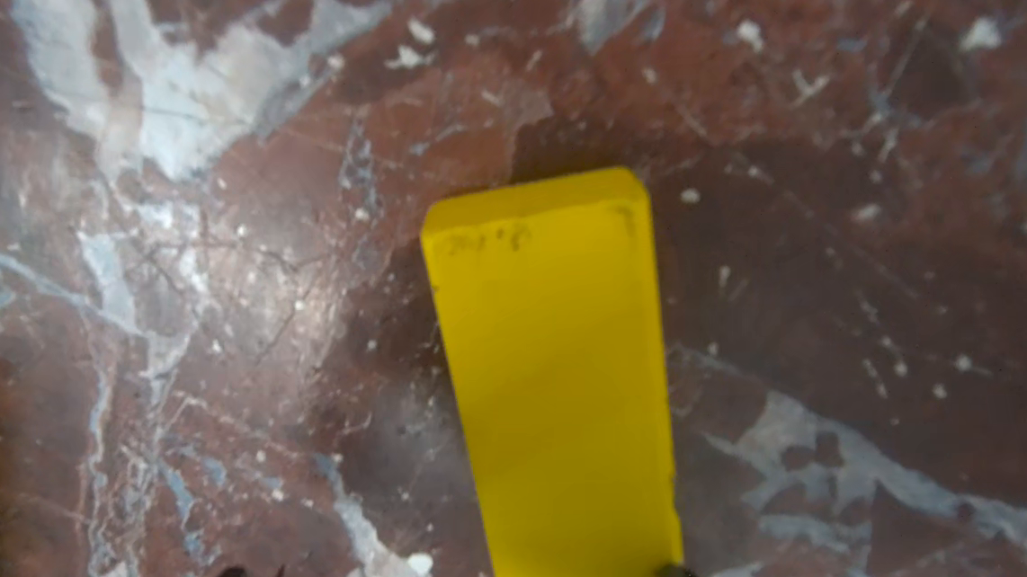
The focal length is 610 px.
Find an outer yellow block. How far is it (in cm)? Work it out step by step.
Position in the image: (560, 434)
Edges: (475, 480), (673, 441)
Span in the image = √((673 − 475)² + (480 − 441)²) = 202 px
Real span ≈ 3.0 cm
Distance from the camera = focal length × real span / span in the image = 610 × 3.0 / 202 = 9.1 cm
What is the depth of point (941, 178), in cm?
8.8
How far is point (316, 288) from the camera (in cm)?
10.1
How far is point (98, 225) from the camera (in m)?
0.100
